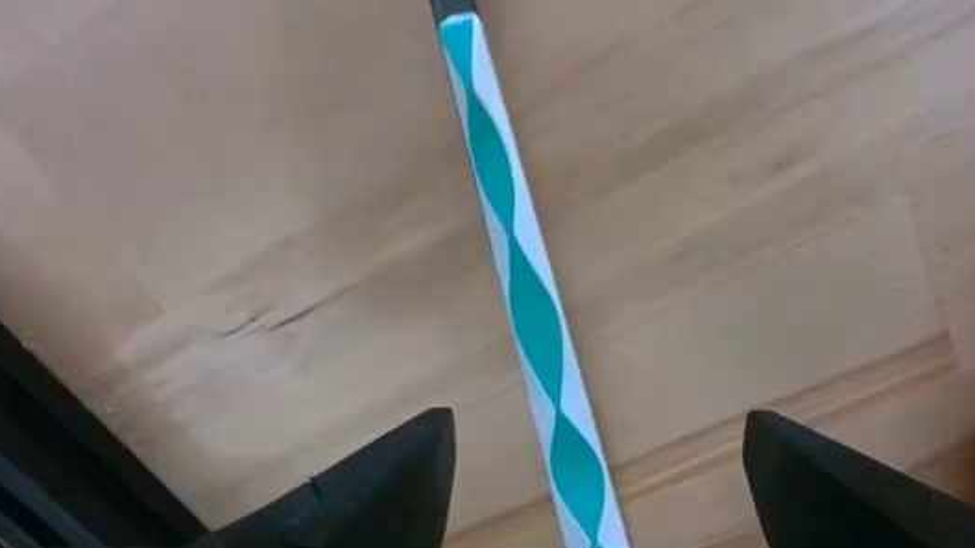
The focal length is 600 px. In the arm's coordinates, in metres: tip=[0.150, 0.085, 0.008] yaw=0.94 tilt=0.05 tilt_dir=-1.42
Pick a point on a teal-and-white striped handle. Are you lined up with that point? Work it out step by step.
Teal-and-white striped handle: at (529, 303)
Going straight down, the gripper lands at: (606, 412)
Gap right in the image ≈ -0.015 m
Gap up in the image ≈ 0.024 m
Image right, in the arm's axes = (cos(yaw), sin(yaw)) = (cos(0.94), sin(0.94)) = (0.590, 0.808)
Image up, in the arm's axes = (-sin(yaw), cos(yaw)) = (-0.808, 0.590)
Move = gap right × image right + gap up × image up = -0.015 × (0.590, 0.808) + 0.024 × (-0.808, 0.590) = (-0.028, 0.002) m
New position = tip + move = (0.150, 0.085) + (-0.028, 0.002) = (0.122, 0.087) m
Length of the move = √((-0.028)² + 0.002²) = 0.028 m
Lined up (within 0.02 m)? 0.028 ≥ 0.02, so no
